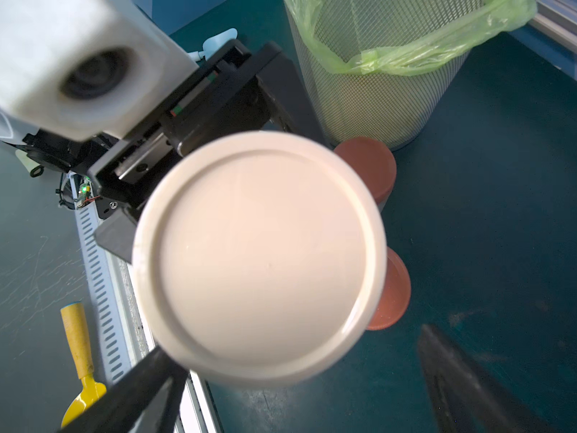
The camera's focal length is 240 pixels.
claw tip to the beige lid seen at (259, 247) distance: 4.7 centimetres
